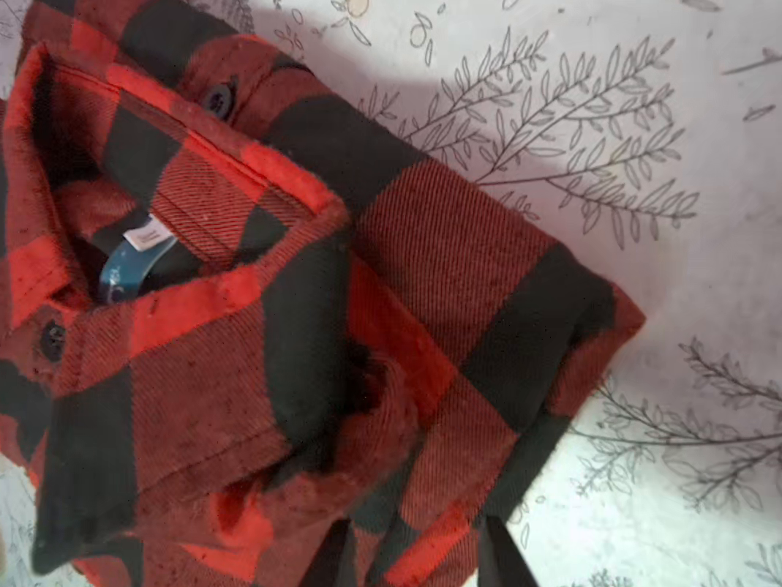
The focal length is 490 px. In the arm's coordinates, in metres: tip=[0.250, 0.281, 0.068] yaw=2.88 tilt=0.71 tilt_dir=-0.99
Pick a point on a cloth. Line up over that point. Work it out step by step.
Cloth: pixel (363, 348)
Going straight down, the gripper lands at: (465, 499)
Error right in the picture ≈ -0.023 m
Error up in the picture ≈ 0.032 m
Picture right, in the arm's axes = (cos(yaw), sin(yaw)) = (cos(2.88), sin(2.88)) = (-0.966, 0.259)
Picture up, in the arm's axes = (-sin(yaw), cos(yaw)) = (-0.259, -0.966)
Move = error right * picture right + error up * picture up = -0.023 * (-0.966, 0.259) + 0.032 * (-0.259, -0.966) = (0.014, -0.037) m
Goal = tip + move = (0.250, 0.281) + (0.014, -0.037) = (0.264, 0.244) m
Distance to move = sqrt(0.014^2 + (-0.037)^2) = 0.040 m
Lined up before the move (within 0.02 m)? 0.040 >= 0.02, so no
